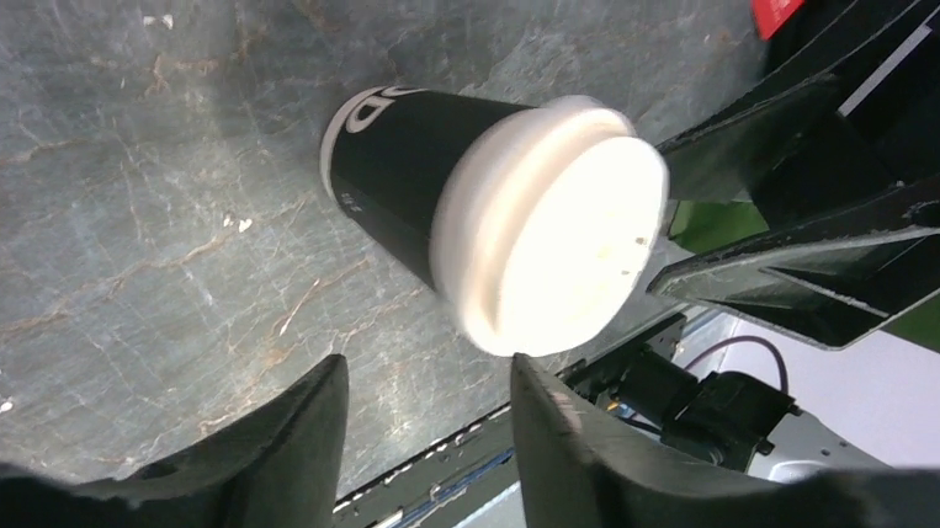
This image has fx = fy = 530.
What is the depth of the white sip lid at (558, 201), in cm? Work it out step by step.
True span ≈ 8.2 cm
Endpoints: (480, 348), (607, 109)
Apparent span = √((607 - 480)² + (348 - 109)²) = 271 px
Distance = focal length × true span / apparent span = 530 × 8.2 / 271 = 16.0 cm
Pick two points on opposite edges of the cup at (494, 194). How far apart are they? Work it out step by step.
True span ≈ 7.6 cm
Endpoints: (415, 273), (591, 99)
Apparent span = √((591 - 415)² + (273 - 99)²) = 247 px
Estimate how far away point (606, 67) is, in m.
0.33
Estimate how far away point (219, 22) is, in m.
0.18
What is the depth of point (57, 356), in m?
0.20
